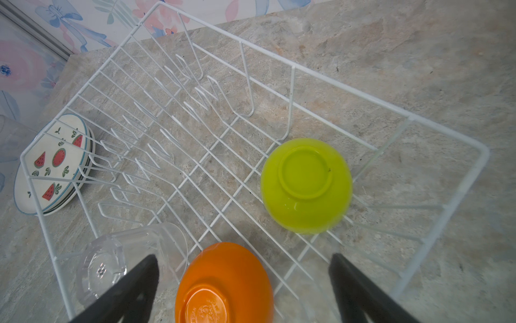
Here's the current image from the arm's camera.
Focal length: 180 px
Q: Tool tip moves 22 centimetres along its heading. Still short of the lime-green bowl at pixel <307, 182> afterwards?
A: no
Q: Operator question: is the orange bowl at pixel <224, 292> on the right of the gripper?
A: no
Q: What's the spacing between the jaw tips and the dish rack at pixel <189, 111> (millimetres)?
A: Around 305 millimetres, I'd say.
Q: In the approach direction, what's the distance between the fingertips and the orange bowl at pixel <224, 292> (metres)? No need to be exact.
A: About 0.04 metres, forward only.
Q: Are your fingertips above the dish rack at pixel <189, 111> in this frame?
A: No.
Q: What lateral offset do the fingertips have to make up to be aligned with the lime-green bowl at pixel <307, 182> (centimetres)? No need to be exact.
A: Something like 7 centimetres right.
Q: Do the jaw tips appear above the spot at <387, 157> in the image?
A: No.
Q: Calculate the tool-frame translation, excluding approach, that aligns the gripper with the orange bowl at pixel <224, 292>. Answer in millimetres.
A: Move 17 millimetres left and 95 millimetres down.
